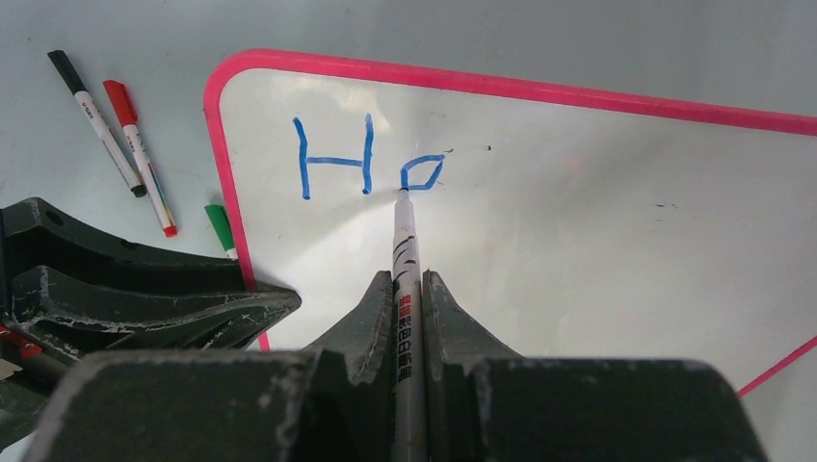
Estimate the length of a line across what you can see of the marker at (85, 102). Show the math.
Real size ≈ 14.4 cm
Edges: (54, 51), (143, 196)
Apparent size = √((143 − 54)² + (196 − 51)²) = 170 px
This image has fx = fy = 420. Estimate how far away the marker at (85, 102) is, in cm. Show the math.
Depth = focal length × real size / apparent size = 420 × 14.4 / 170 = 35.6 cm
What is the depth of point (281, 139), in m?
0.168
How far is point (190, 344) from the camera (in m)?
0.197
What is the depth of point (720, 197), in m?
0.185
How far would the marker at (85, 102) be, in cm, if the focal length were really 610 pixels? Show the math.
Depth = focal length × real size / apparent size = 610 × 14.4 / 170 = 51.7 cm
